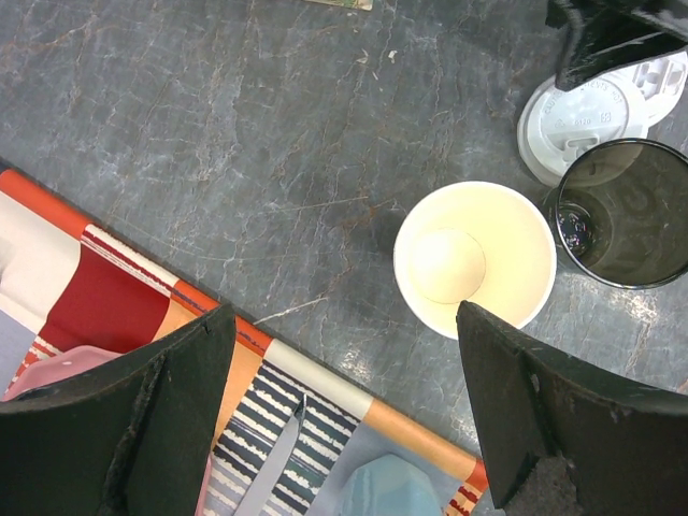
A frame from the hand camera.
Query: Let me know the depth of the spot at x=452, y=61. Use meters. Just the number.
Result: 0.349
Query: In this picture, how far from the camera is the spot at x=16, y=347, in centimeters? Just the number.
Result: 36.6
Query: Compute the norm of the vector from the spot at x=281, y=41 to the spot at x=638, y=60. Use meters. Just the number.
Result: 0.266
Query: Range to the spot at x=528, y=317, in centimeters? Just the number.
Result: 22.8
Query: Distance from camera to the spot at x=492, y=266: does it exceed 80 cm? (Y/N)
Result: N
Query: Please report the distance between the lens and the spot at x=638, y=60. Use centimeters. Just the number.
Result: 24.3
